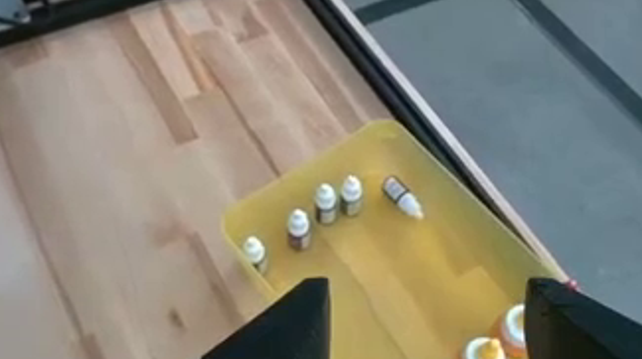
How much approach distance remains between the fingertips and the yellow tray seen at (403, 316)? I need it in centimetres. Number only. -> 38.3
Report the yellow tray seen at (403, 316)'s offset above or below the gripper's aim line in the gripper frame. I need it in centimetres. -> 22.9 down
